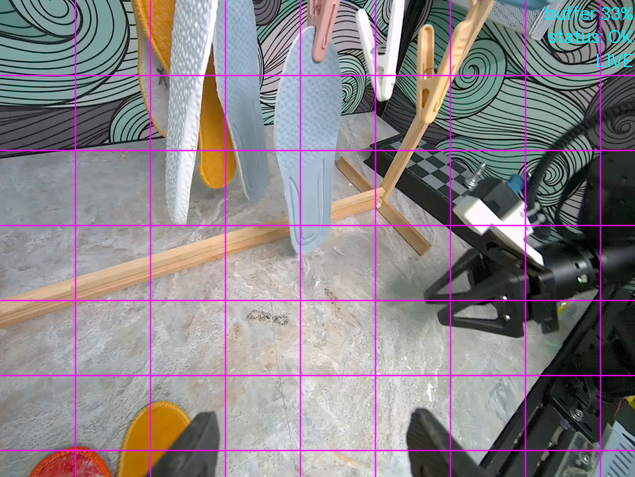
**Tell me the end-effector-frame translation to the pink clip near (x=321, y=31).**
Roughly 0.8 cm right, 13.9 cm up and 22.4 cm forward.

